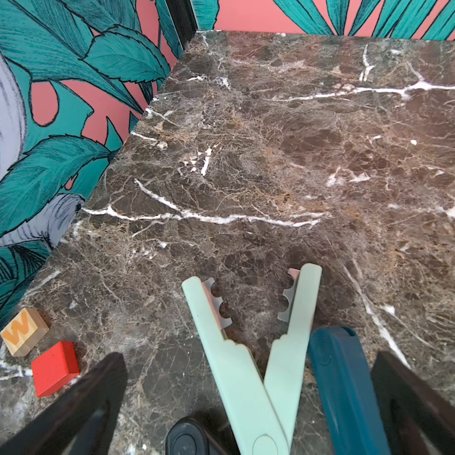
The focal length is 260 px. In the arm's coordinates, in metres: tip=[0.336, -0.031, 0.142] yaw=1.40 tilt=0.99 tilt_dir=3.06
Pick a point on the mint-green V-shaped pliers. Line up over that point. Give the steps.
Mint-green V-shaped pliers: at (262, 405)
Spot straight below the gripper: (266, 369)
Error right in the picture: about -0.004 m
Error up in the picture: about -0.020 m
Picture right, in the arm's axes = (cos(yaw), sin(yaw)) = (cos(1.40), sin(1.40)) = (0.170, 0.985)
Picture up, in the arm's axes = (-sin(yaw), cos(yaw)) = (-0.985, 0.170)
Move = error right * picture right + error up * picture up = -0.004 * (0.170, 0.985) + (-0.020) * (-0.985, 0.170) = (0.019, -0.007) m
New position = tip + move = (0.336, -0.031) + (0.019, -0.007) = (0.355, -0.038) m
Distance to move = sqrt(0.019^2 + (-0.007)^2) = 0.02025 m
Lined up before the move (within 0.02 m)? 0.02025 >= 0.02, so no
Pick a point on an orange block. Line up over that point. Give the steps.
Orange block: at (27, 327)
Spot straight below the gripper: (266, 369)
Error right in the picture: about -0.227 m
Error up in the picture: about 0.034 m
Picture right, in the arm's axes = (cos(yaw), sin(yaw)) = (cos(1.40), sin(1.40)) = (0.170, 0.985)
Picture up, in the arm's axes = (-sin(yaw), cos(yaw)) = (-0.985, 0.170)
Move = error right * picture right + error up * picture up = -0.227 * (0.170, 0.985) + 0.034 * (-0.985, 0.170) = (-0.072, -0.218) m
New position = tip + move = (0.336, -0.031) + (-0.072, -0.218) = (0.264, -0.249) m
Distance to move = sqrt((-0.072)^2 + (-0.218)^2) = 0.230 m
Lined up before the move (within 0.02 m)? 0.230 >= 0.02, so no
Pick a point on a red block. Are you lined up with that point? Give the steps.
Red block: at (54, 367)
Spot straight below the gripper: (266, 369)
Error right in the picture: about -0.184 m
Error up in the picture: about 0.003 m
Picture right, in the arm's axes = (cos(yaw), sin(yaw)) = (cos(1.40), sin(1.40)) = (0.170, 0.985)
Picture up, in the arm's axes = (-sin(yaw), cos(yaw)) = (-0.985, 0.170)
Move = error right * picture right + error up * picture up = -0.184 * (0.170, 0.985) + 0.003 * (-0.985, 0.170) = (-0.034, -0.181) m
New position = tip + move = (0.336, -0.031) + (-0.034, -0.181) = (0.302, -0.212) m
Distance to move = sqrt((-0.034)^2 + (-0.181)^2) = 0.184 m
Lined up (within 0.02 m)? 0.184 >= 0.02, so no
